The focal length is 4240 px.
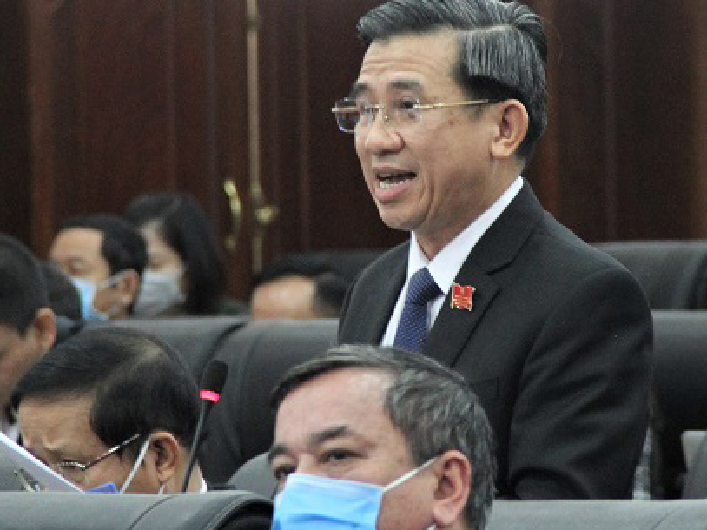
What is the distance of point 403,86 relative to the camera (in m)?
5.50

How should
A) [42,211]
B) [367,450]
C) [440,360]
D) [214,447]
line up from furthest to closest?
[42,211] > [214,447] > [440,360] > [367,450]

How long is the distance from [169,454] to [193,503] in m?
1.26

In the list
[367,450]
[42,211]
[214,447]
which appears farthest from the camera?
[42,211]

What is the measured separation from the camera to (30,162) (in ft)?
48.6

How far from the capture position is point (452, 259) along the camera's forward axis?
5.61 meters

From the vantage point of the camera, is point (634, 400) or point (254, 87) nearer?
point (634, 400)

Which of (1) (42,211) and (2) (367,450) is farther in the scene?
(1) (42,211)

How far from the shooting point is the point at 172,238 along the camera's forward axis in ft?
44.8

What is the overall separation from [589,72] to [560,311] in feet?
39.0

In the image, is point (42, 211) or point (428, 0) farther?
point (42, 211)

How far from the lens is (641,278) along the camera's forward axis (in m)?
13.0

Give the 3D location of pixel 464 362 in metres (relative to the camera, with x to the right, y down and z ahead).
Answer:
(0.14, 0.13, 5.47)

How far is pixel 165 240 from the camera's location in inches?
538

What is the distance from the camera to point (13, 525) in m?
5.39

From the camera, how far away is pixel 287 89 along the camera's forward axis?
16.1m

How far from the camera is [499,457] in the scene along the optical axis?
5432mm

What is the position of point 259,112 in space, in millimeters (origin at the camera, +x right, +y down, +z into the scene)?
(-353, -576, 15960)

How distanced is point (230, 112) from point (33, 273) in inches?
258

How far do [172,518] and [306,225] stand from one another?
11.1 metres

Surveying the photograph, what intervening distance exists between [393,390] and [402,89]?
0.91 metres

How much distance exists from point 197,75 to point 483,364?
1036cm

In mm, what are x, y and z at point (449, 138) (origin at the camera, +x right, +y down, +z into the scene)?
(123, -163, 5461)
